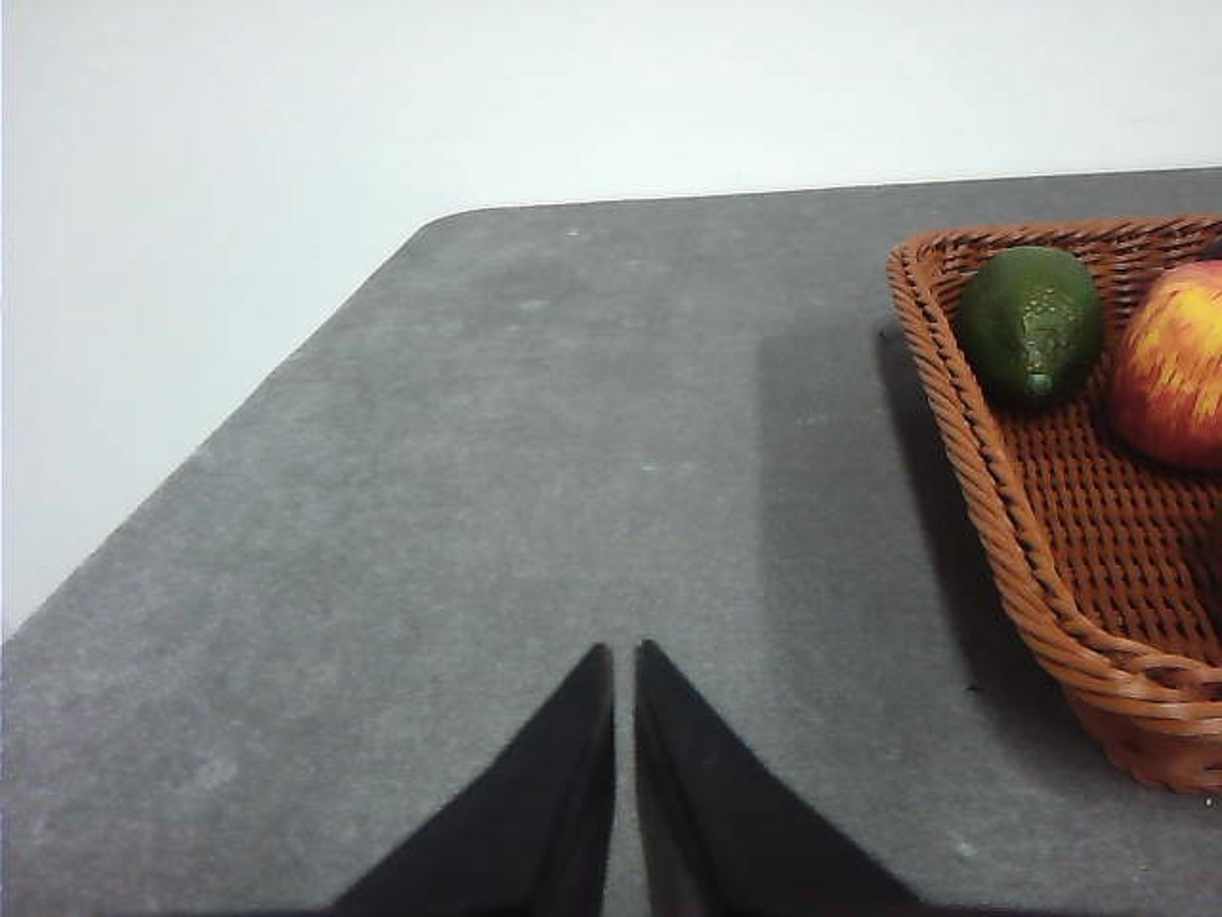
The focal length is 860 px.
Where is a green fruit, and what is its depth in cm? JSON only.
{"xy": [1032, 321], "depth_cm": 34.1}
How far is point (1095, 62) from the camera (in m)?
0.63
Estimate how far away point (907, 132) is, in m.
0.67
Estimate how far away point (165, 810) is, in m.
0.25
